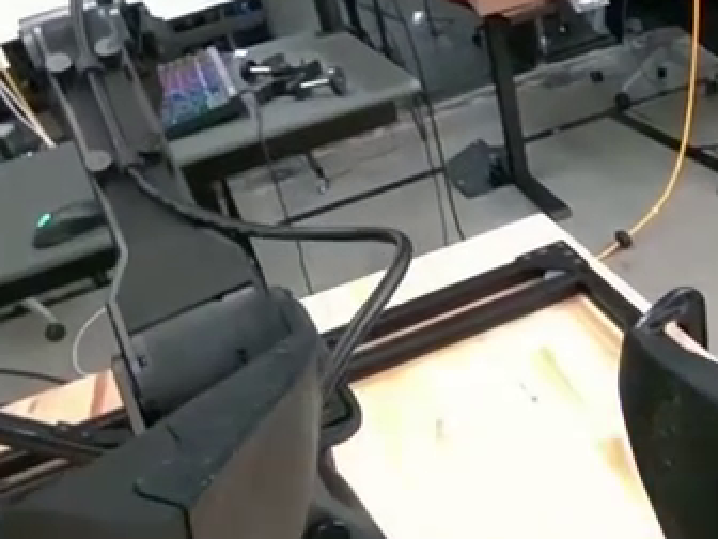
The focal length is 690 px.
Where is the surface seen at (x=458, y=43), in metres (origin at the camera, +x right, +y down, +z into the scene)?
(0.535, -1.205, 3.608)

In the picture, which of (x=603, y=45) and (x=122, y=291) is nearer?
(x=122, y=291)

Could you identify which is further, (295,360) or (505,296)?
(505,296)

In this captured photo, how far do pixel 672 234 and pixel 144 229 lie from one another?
2265 millimetres

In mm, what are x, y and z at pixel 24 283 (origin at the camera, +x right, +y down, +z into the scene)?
(-481, 19, 1039)

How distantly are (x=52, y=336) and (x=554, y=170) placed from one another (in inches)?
84.37

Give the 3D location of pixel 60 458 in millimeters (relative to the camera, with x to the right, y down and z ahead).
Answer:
(-289, 184, 706)

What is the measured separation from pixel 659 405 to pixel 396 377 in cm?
61.4

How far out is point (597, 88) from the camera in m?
3.483

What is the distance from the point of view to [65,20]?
35.7cm

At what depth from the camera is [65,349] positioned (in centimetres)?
267.6

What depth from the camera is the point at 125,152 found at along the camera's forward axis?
341mm

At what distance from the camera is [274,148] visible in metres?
1.035

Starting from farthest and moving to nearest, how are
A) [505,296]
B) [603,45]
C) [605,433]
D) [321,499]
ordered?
1. [603,45]
2. [505,296]
3. [605,433]
4. [321,499]

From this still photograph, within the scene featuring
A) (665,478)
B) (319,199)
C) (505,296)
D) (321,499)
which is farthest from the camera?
(319,199)

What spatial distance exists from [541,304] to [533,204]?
2.044 meters

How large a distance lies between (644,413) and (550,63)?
12.806 ft

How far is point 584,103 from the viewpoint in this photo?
338.8cm

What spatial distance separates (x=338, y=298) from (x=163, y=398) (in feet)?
1.826

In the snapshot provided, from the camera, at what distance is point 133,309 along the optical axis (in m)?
0.298

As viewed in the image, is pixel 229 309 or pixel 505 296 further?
pixel 505 296

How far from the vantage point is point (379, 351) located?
72.3cm

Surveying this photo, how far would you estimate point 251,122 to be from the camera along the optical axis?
1.067 metres
